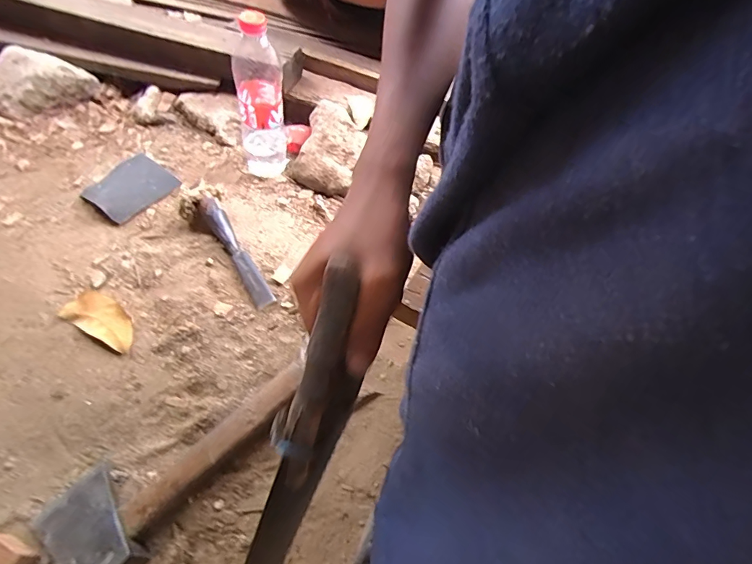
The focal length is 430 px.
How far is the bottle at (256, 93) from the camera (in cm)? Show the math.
Edge pixels: (247, 9), (272, 177)
True size ≈ 23.9 cm
Apparent size = √((272 − 247)² + (177 − 9)²) = 170 px
Distance from the camera = focal length × true size ÷ apparent size = 430 × 23.9 ÷ 170 = 60.5 cm
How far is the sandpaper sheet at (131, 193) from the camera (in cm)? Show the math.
Edge pixels: (100, 211), (162, 166)
True size ≈ 11.6 cm
Apparent size = √((162 − 100)² + (211 − 166)²) = 77 px
Distance from the camera = focal length × true size ÷ apparent size = 430 × 11.6 ÷ 77 = 64.8 cm
